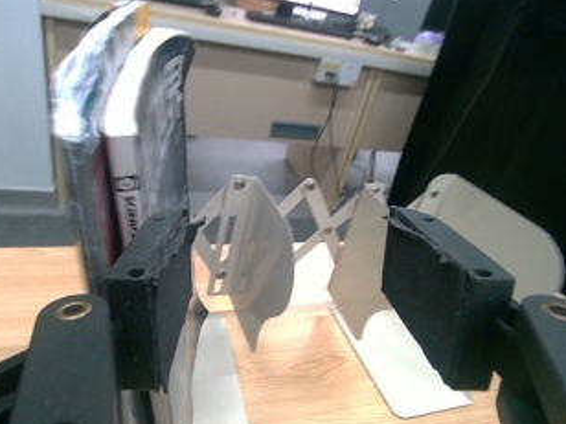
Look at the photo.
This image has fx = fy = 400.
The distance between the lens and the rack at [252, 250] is 35cm.
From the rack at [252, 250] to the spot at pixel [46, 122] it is 129cm.
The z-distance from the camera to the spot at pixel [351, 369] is 38cm.
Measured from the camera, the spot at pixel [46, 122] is 131cm away.
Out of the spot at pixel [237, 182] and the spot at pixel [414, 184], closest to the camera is the spot at pixel [237, 182].
